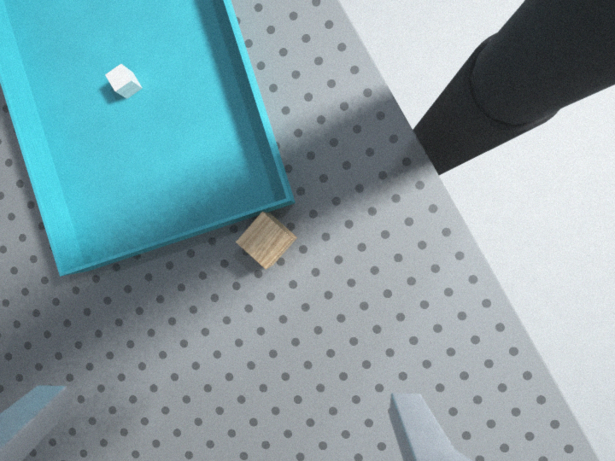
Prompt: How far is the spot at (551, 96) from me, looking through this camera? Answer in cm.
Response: 23.3

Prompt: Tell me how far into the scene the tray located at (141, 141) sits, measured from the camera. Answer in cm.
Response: 34.8

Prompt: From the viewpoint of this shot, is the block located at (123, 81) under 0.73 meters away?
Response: yes

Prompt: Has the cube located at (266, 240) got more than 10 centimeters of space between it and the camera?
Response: yes

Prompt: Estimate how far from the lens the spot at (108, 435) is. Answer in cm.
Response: 35.8

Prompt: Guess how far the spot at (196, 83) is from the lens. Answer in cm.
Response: 34.3

